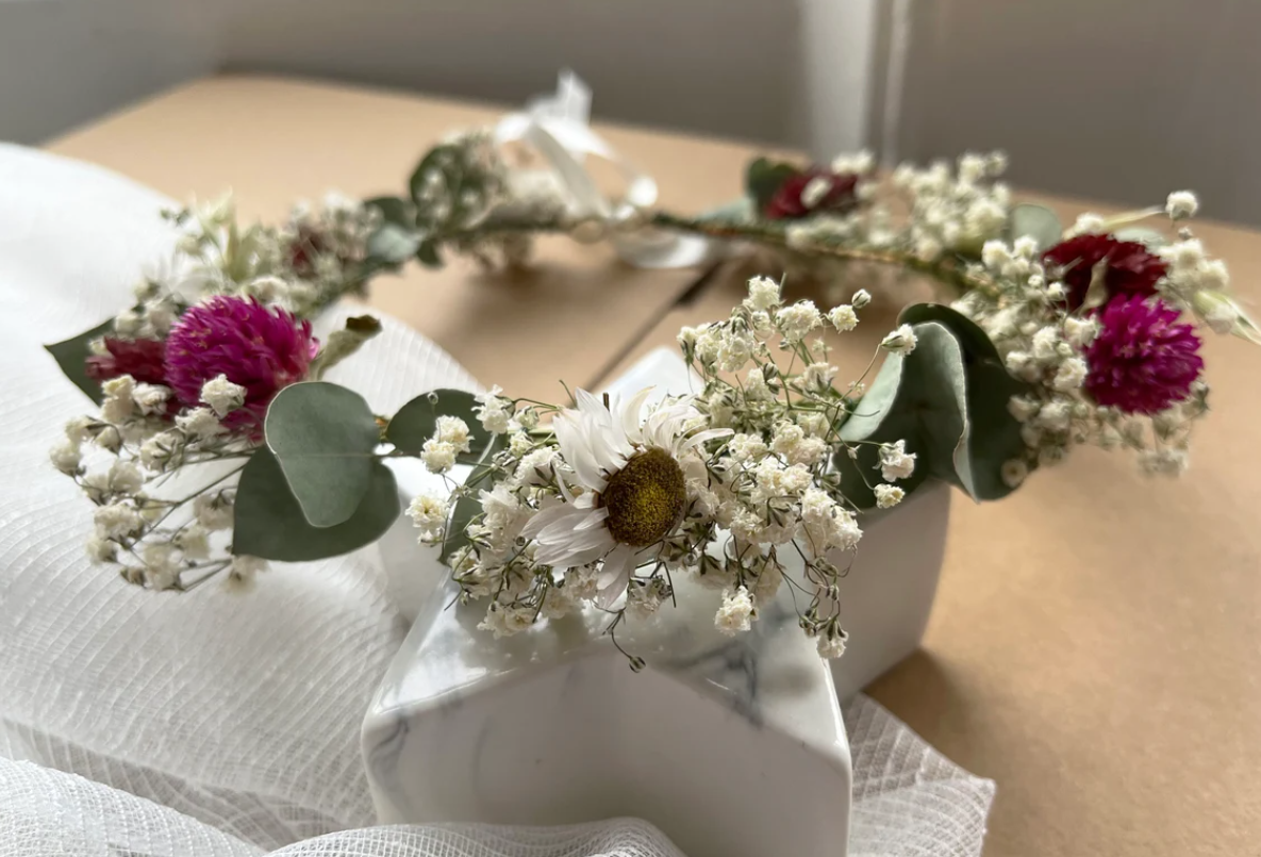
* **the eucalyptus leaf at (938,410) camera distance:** 35.5 cm
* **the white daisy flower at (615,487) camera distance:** 31.6 cm
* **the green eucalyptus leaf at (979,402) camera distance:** 37.9 cm
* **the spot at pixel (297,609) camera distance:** 38.6 cm
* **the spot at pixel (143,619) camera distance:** 37.4 cm
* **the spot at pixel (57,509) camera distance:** 38.3 cm
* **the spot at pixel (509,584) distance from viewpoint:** 32.9 cm
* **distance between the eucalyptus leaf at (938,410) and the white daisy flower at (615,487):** 8.2 cm
